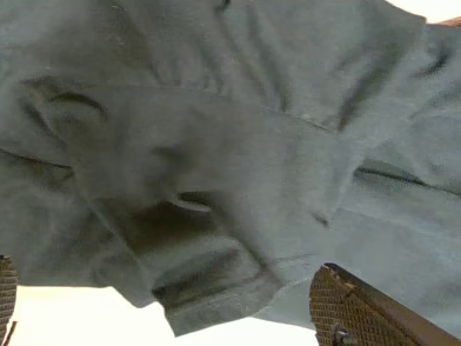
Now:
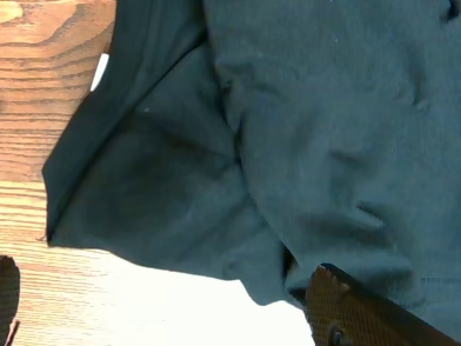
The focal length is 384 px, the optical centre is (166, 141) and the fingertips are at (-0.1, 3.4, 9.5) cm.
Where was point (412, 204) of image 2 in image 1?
[235, 187]
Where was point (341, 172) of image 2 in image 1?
[165, 166]
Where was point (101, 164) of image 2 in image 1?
out of view
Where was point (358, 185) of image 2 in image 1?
[182, 176]
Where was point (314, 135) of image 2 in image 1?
[133, 135]
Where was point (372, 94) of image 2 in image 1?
[180, 88]
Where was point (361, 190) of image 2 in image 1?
[186, 180]
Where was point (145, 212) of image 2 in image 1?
[2, 231]
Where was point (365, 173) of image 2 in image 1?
[187, 164]
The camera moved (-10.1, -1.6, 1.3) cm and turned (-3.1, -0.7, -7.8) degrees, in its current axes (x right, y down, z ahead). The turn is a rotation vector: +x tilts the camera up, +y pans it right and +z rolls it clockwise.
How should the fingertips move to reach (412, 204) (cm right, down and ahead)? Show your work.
Match in image 1: (235, 187)
Lens distortion: small
Corrected for the turn = (235, 187) rotated by (3.1, 0.7, 7.8) degrees = (234, 175)
Parallax in x = 234 - 412 = -178 px
Pixels from centre = 234 - 166 = 68 px
Depth = (focal length * move right - pixels from centre * move ahead) / parallax = (384 * (-10.1) - 68 * 1.3) / (-178) = (-3878.4 - 88.4) / (-178) = -3966.8 / (-178) = 22.3 cm
Right of the camera ≈ 14.5 cm
Down from the camera ≈ 3.7 cm
From the fingertips = (right, down, depth) - fingertips = (14.5, 3.7, 22.3) - (-0.1, 3.4, 9.5) = (14.6, 0.3, 12.8) cm
Is that point where the fingertips would close? no
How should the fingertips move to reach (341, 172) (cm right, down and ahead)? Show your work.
Match in image 1: (165, 166)
Lens distortion: small
Corrected for the turn = (165, 166) rotated by (3.1, 0.7, 7.8) degrees = (168, 145)
Parallax in x = 168 - 341 = -173 px
Pixels from centre = 168 - 166 = 2 px
Depth = (focal length * move right - pixels from centre * move ahead) / parallax = (384 * (-10.1) - 2 * 1.3) / (-173) = (-3878.4 - 2.6) / (-173) = -3881 / (-173) = 22.4 cm
Right of the camera = (x - centre x) * depth / focal length = (341 - 166) * 22.4 / 384 = 10.2 cm
Down from the camera = (y - centre y) * depth / focal length = (172 - 141) * 22.4 / 384 = 1.8 cm
From the fingertips = (right, down, depth) - fingertips = (10.2, 1.8, 22.4) - (-0.1, 3.4, 9.5) = (10.3, -1.6, 12.9) cm
Is that point where the fingertips would close? no
